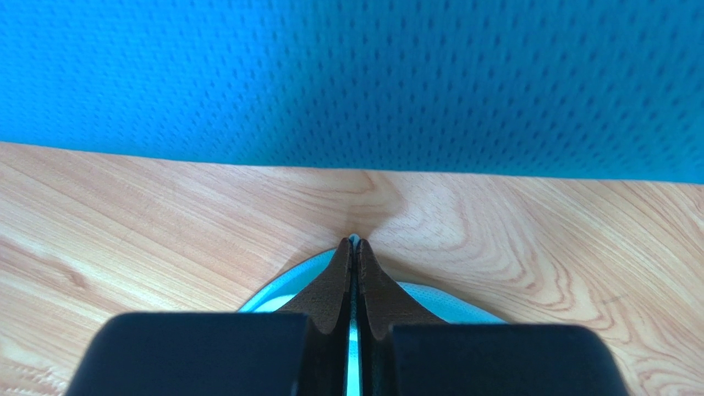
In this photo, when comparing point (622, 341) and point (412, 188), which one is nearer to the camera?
point (412, 188)

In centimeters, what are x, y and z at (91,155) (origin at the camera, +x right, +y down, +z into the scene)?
(-10.1, -1.8, 13.4)

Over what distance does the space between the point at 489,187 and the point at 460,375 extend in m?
0.123

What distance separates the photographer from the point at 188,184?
14.0 cm

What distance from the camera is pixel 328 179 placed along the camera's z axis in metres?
0.140

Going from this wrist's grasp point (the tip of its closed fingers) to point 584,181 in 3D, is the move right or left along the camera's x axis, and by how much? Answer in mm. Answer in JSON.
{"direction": "right", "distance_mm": 92}

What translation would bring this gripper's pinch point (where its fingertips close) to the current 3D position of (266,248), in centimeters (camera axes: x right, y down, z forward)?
(-3.9, 0.1, 0.7)

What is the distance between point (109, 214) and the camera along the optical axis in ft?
0.481

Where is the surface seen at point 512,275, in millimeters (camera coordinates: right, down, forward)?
(72, 34, 165)

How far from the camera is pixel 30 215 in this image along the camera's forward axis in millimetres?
147

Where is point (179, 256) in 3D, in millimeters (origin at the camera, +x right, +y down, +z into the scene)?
(-79, 24, 158)

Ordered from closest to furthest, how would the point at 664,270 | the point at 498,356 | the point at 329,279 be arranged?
1. the point at 498,356
2. the point at 329,279
3. the point at 664,270

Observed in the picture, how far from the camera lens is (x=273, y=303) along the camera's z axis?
15.6cm

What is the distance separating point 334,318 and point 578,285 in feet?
0.484

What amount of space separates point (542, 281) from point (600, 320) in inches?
1.82

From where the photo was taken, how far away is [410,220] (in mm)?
150

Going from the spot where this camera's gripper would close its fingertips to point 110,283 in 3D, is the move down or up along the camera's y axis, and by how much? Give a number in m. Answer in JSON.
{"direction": "down", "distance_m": 0.019}

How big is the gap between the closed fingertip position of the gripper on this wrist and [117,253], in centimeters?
10.6

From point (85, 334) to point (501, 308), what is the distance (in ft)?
0.693

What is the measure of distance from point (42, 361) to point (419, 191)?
0.220m

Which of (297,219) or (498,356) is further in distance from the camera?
(297,219)

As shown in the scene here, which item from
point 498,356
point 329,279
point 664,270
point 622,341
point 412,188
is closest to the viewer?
point 498,356

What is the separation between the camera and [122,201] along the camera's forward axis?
14.4 centimetres

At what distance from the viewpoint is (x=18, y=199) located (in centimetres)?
14.3

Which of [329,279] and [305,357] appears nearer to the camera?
[305,357]

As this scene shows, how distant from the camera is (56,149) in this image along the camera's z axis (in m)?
0.133

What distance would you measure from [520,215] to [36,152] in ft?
0.629
